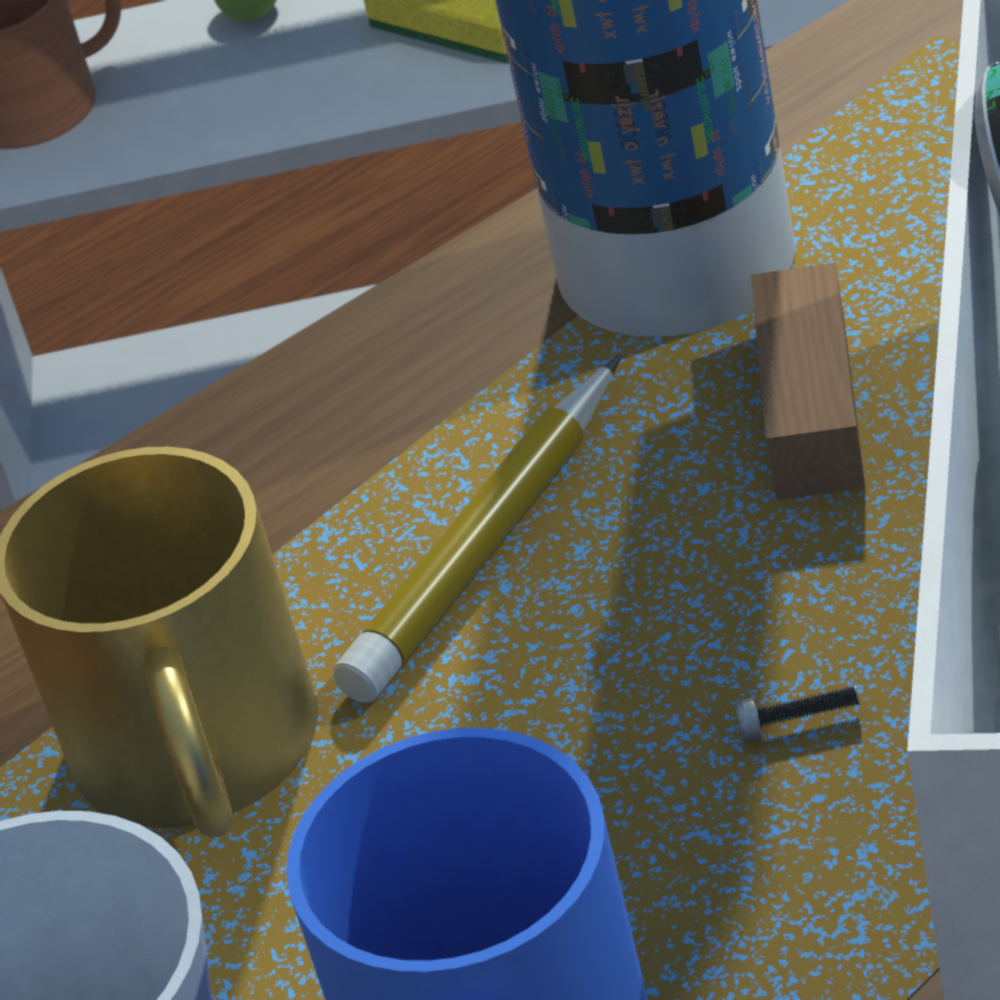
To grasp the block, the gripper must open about 2.6 centimeters.
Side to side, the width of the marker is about 1.4 centimeters.
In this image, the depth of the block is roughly 95.0 centimeters.
